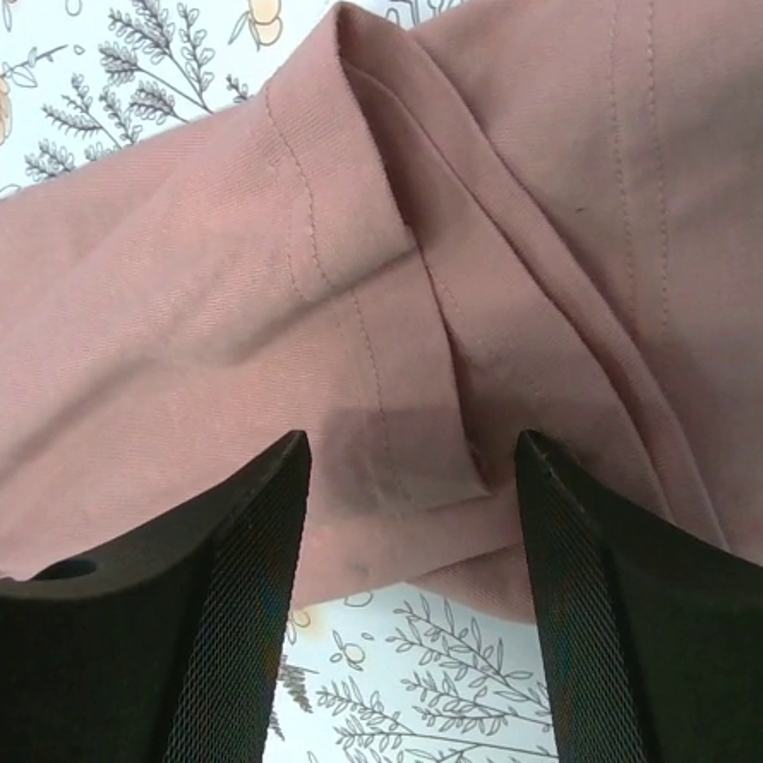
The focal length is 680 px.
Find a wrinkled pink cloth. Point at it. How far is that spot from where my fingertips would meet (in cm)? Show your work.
Where the fingertips would meet: pixel (410, 445), depth ≈ 14.9 cm
Wrinkled pink cloth: pixel (547, 210), depth ≈ 13.0 cm
Forward = object depth - fingertip depth = 13.0 - 14.9 = -1.9 cm
Right of the fingertips ≈ 2.7 cm
Down from the fingertips ≈ -4.8 cm
Distance = √(forward² + right² + down²) = √((-1.9)² + 2.7² + (-4.8)²) = 5.8 cm
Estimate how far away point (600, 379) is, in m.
0.131
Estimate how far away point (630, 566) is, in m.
0.075
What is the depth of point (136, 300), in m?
0.157
